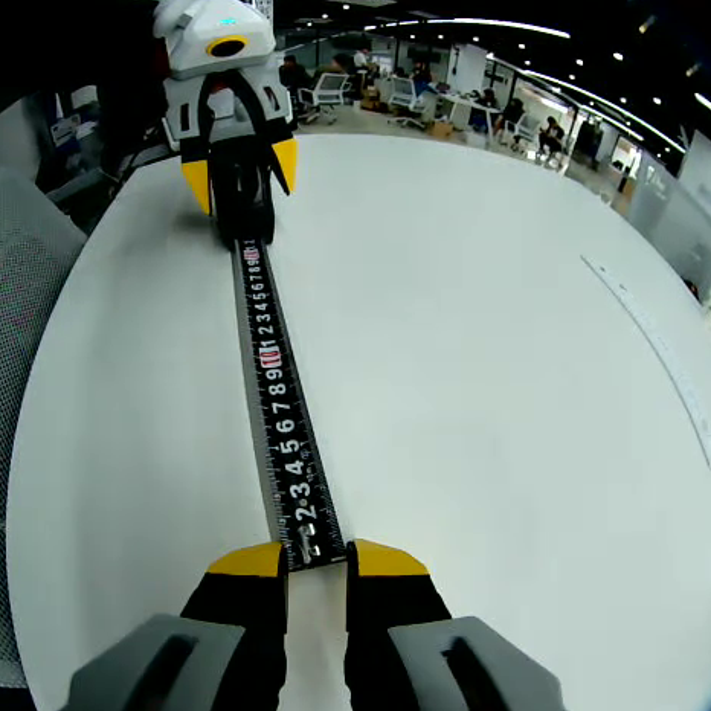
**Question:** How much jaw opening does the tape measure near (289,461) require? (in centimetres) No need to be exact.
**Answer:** Looks like 3 cm.

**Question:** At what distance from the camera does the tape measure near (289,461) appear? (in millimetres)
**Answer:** It's roughly 139 mm from the lens.

